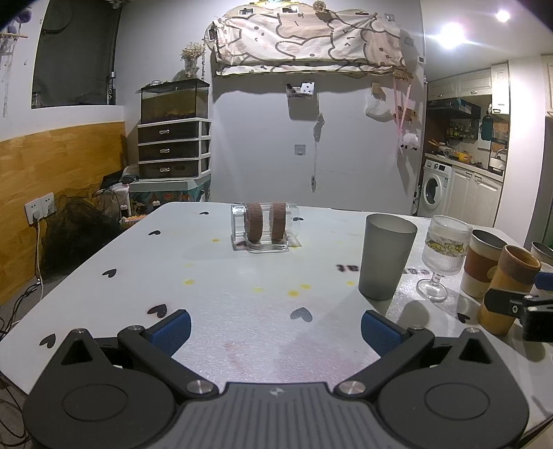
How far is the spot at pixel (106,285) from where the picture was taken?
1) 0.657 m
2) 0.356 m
2
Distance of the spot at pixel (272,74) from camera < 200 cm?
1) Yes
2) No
1
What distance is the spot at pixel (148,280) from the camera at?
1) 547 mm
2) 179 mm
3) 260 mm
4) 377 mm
4
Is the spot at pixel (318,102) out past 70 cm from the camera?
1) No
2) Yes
2
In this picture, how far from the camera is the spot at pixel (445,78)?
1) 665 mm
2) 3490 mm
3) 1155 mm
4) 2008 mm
4
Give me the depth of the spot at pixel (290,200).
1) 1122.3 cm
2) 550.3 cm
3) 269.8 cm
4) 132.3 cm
4
